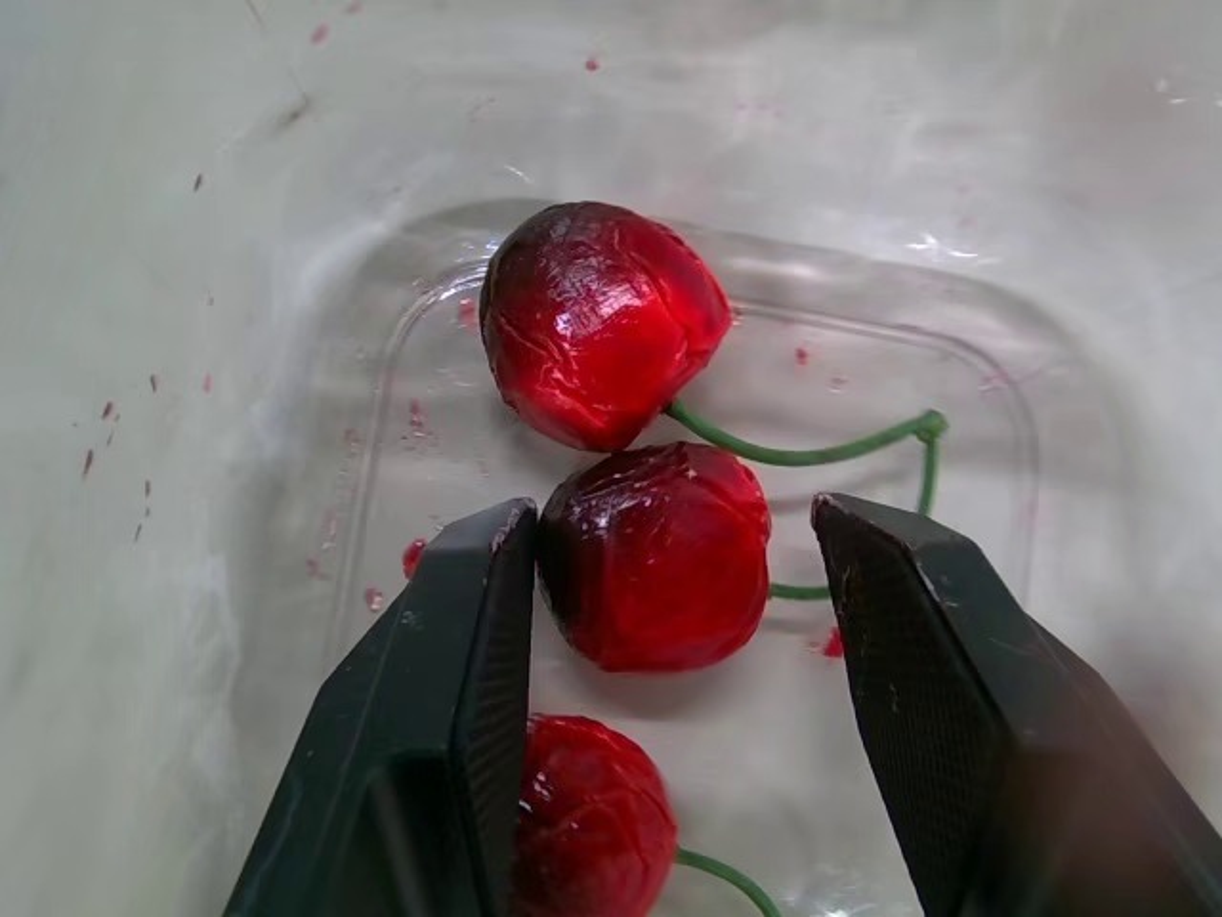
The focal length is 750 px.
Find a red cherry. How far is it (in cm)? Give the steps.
Position in the image: (604, 314)
Opposite edges: (508, 403), (673, 233)
Size in the image = sqrt((673 - 508)^2 + (403 - 233)^2) = 237 px
Physical size ≈ 3.0 cm
Depth = focal length * physical size / size in the image = 750 * 3.0 / 237 = 9.5 cm
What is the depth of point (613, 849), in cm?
9.1
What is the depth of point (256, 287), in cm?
10.9
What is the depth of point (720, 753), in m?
0.11
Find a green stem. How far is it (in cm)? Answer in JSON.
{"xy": [684, 858], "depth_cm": 10.6}
